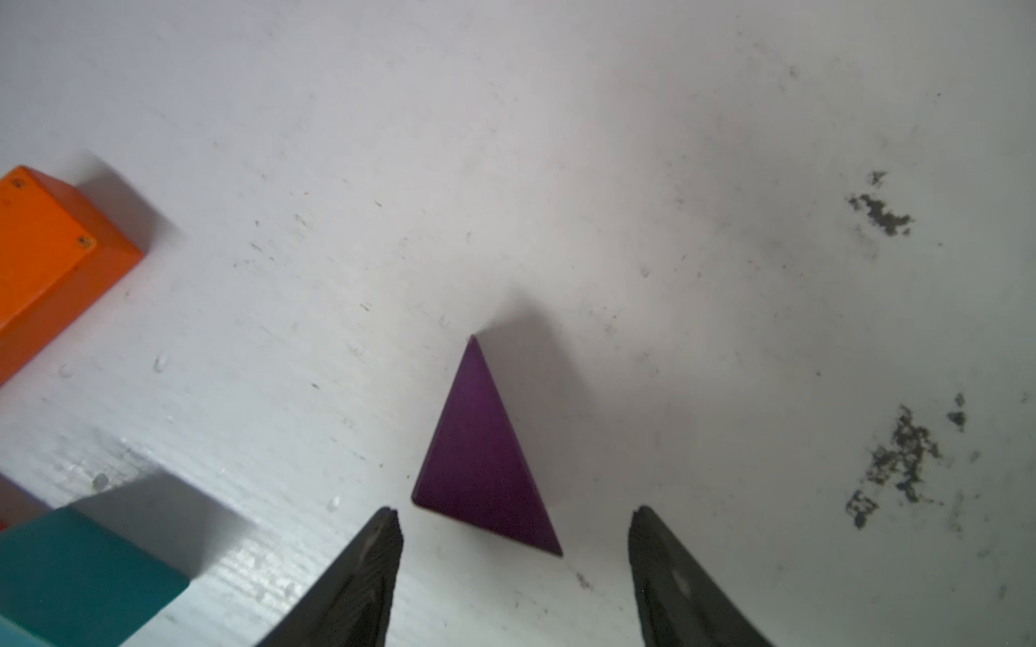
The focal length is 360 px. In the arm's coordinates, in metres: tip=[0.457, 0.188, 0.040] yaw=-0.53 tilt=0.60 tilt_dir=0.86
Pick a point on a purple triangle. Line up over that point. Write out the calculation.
Purple triangle: pixel (482, 448)
Where the gripper would land: (508, 495)
Error right in the image ≈ -0.010 m
Error up in the image ≈ 0.019 m
Image right, in the arm's axes = (cos(yaw), sin(yaw)) = (cos(-0.53), sin(-0.53)) = (0.863, -0.506)
Image up, in the arm's axes = (-sin(yaw), cos(yaw)) = (0.506, 0.863)
Move = error right · image right + error up · image up = -0.010 · (0.863, -0.506) + 0.019 · (0.506, 0.863) = (0.001, 0.021) m
Goal = tip + move = (0.457, 0.188) + (0.001, 0.021) = (0.458, 0.209) m
Length of the move = √(0.001² + 0.021²) = 0.021 m
Already lined up (within 0.02 m)? 0.021 ≥ 0.02, so no
